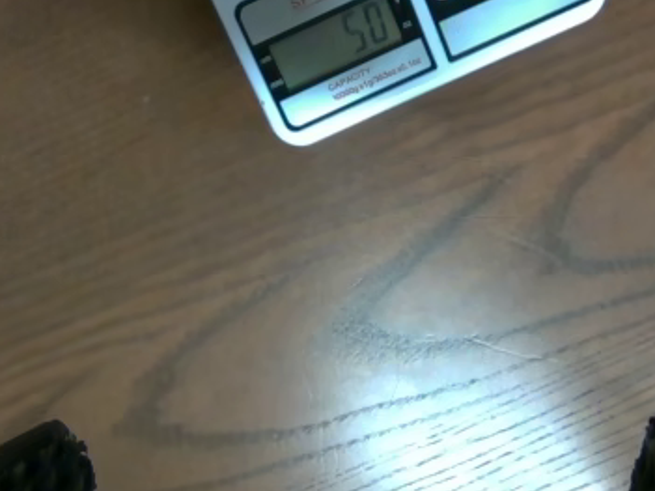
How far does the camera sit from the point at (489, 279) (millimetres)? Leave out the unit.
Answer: 277
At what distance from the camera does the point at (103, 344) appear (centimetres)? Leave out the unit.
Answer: 29.1
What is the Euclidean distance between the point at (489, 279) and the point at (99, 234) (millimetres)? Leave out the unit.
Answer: 181
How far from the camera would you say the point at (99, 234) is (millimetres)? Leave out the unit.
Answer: 285
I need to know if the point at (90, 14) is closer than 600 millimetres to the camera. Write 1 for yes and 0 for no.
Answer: 1
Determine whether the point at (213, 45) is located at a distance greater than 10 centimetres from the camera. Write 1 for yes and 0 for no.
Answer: 1
